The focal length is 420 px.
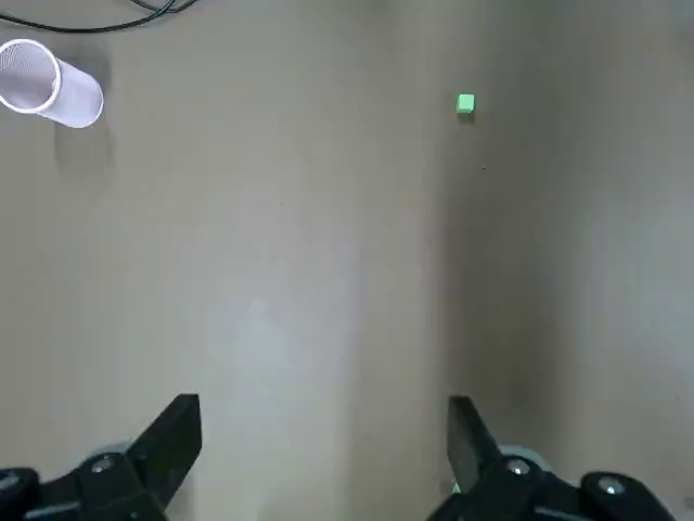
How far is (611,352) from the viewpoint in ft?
2.034

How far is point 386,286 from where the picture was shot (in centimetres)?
62.9

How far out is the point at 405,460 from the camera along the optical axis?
650 millimetres

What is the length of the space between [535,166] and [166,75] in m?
0.557

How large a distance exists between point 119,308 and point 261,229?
258mm

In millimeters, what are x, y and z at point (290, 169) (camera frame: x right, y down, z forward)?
(-87, -143, 621)

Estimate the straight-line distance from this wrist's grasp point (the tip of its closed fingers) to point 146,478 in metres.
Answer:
0.066

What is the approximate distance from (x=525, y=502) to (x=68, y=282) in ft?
2.427

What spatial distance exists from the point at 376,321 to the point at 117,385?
424 mm

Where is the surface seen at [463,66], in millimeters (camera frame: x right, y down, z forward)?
(164, -285, 597)

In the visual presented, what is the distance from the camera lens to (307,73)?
0.609m

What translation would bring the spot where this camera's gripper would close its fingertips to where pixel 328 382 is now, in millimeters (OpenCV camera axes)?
(-24, 127, 489)

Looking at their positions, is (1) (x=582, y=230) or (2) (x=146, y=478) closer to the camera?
(2) (x=146, y=478)

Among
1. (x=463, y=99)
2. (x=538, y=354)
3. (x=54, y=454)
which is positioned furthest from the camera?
(x=54, y=454)

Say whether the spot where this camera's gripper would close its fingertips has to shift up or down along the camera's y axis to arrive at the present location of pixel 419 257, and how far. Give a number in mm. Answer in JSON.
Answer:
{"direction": "up", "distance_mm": 64}

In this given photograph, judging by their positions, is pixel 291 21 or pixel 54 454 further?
pixel 54 454

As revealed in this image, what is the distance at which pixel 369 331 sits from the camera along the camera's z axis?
63.6 centimetres

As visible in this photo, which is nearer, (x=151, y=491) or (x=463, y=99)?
(x=151, y=491)

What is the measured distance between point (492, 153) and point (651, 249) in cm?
26.9

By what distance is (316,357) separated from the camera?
643mm

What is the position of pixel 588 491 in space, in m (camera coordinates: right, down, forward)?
(0.052, 0.048, 0.090)

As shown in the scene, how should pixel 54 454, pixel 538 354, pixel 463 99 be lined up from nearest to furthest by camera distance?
pixel 463 99 → pixel 538 354 → pixel 54 454

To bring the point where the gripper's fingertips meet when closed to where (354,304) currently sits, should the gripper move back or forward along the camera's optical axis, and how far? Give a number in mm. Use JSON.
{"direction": "forward", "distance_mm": 477}

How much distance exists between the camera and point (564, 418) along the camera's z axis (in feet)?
2.073

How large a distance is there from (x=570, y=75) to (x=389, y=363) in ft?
1.606

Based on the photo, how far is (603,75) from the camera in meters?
0.588

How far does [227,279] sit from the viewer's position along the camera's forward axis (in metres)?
0.640
